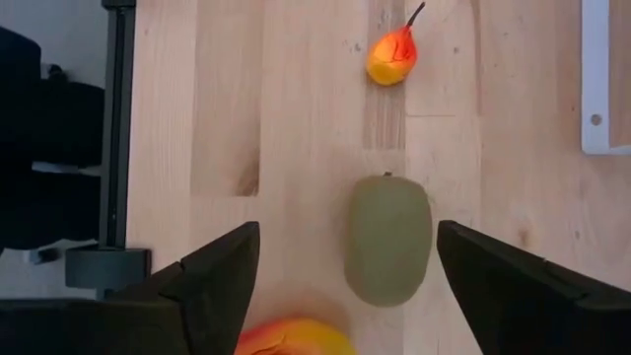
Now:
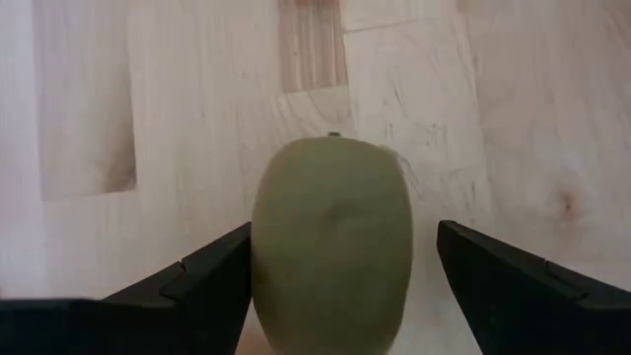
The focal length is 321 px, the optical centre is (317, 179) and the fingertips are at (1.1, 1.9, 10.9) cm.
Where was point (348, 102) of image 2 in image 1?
[403, 159]
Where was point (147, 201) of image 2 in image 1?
[264, 205]
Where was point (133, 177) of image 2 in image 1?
[256, 188]
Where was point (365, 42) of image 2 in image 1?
[418, 124]
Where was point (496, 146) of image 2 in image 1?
[488, 198]
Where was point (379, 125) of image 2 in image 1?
[420, 176]
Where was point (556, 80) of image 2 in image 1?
[527, 165]
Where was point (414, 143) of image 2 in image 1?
[440, 190]
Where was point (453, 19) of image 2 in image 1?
[473, 118]
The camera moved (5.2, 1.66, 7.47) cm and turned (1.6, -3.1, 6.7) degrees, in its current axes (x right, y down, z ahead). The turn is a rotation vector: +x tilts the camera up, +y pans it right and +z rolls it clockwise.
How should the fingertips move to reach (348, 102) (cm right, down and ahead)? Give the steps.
Same point in image 1: (403, 159)
Lens distortion: small
Without the rotation = (403, 159) rotated by (-1.6, 3.1, -6.7) degrees = (419, 157)
Parallax in x = 419 - 348 = 71 px
Pixels from centre = 419 - 317 = 102 px
Depth = (focal length * move right - pixels from centre * move ahead) / parallax = (321 * 5.2 - 102 * 7.47) / 71 = (1669.2 - 761.94) / 71 = 907.26 / 71 = 12.8 cm
Right of the camera = (x - centre x) * depth / focal length = (348 - 317) * 12.8 / 321 = 1.2 cm
Down from the camera = (y - centre y) * depth / focal length = (102 - 179) * 12.8 / 321 = -3.1 cm
From the fingertips = (right, down, depth) - fingertips = (1.2, -3.1, 12.8) - (1.1, 1.9, 10.9) = (0.1, -5.0, 1.9) cm
Between the fingers? no
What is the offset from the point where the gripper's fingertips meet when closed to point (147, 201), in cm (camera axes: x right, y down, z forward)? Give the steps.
Same point in image 1: (264, 205)
Lens distortion: small
Without the rotation = (264, 205) rotated by (-1.6, 3.1, -6.7) degrees = (285, 219)
Parallax in x = 285 - 147 = 138 px
Pixels from centre = 285 - 317 = -32 px
Depth = (focal length * move right - pixels from centre * move ahead) / parallax = (321 * 5.2 - (-32) * 7.47) / 138 = (1669.2 - (-239.04)) / 138 = 1908.24 / 138 = 13.8 cm
Right of the camera = (x - centre x) * depth / focal length = (147 - 317) * 13.8 / 321 = -7.3 cm
Down from the camera = (y - centre y) * depth / focal length = (201 - 179) * 13.8 / 321 = 0.9 cm
From the fingertips = (right, down, depth) - fingertips = (-7.3, 0.9, 13.8) - (1.1, 1.9, 10.9) = (-8.4, -1.0, 2.9) cm
Between the fingers? no
